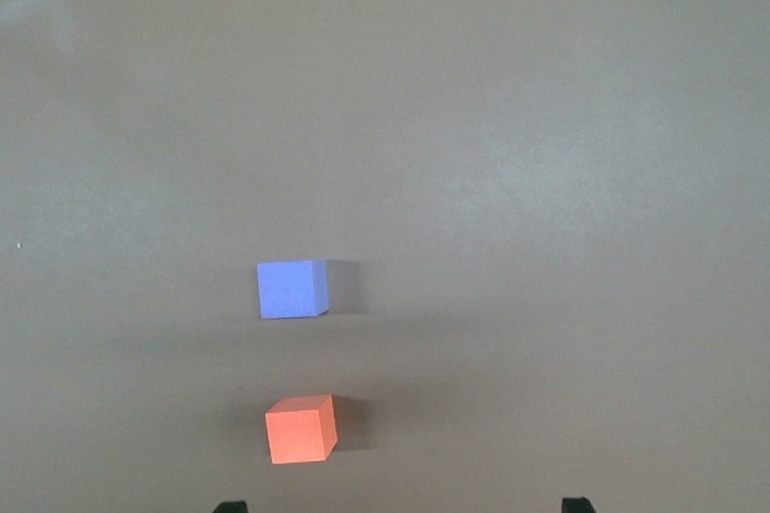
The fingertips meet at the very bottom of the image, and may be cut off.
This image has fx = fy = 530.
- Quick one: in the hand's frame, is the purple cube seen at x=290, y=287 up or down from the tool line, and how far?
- 42 millimeters up
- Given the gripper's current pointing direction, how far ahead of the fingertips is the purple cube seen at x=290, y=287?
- 407 millimeters
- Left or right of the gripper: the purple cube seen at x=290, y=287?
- Left
